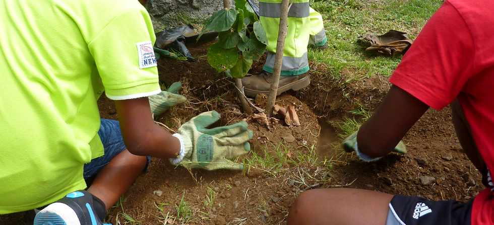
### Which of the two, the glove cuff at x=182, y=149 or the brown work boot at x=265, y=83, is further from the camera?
the brown work boot

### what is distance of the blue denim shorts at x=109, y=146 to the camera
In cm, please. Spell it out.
one hundred thirty-eight centimetres

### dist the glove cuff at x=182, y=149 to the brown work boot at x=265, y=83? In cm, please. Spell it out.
sixty centimetres

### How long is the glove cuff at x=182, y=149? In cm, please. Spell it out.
eight centimetres

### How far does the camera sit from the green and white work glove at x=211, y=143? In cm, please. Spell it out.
one hundred forty centimetres

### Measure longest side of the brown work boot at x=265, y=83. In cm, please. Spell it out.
twenty-five centimetres

